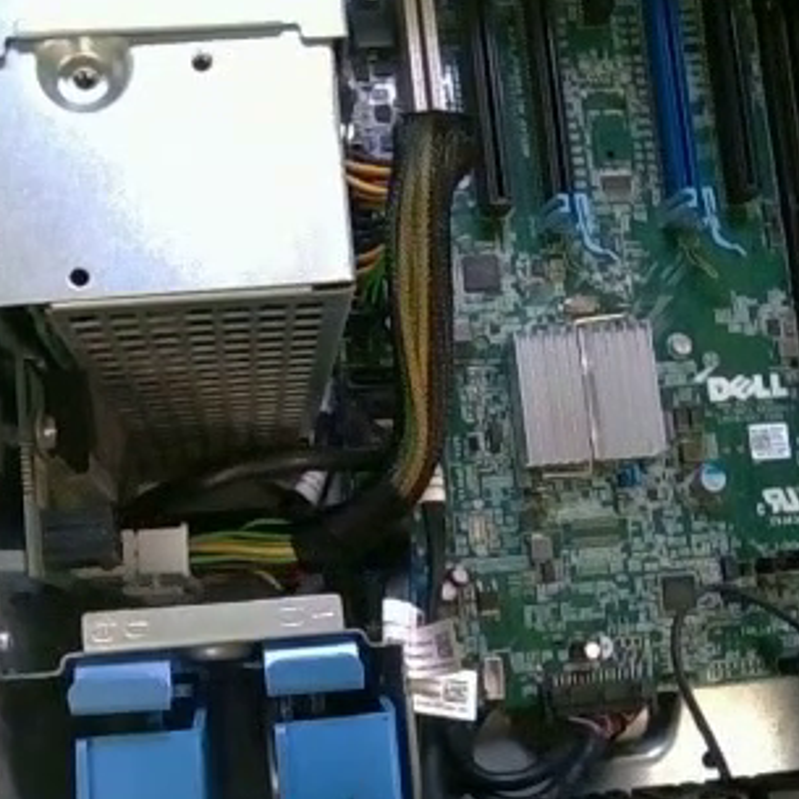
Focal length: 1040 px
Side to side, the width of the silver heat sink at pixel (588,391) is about 0.044 m.
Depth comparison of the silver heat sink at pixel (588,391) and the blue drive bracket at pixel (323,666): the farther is the silver heat sink.
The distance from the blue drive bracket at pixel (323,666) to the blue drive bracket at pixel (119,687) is 0.033 m.
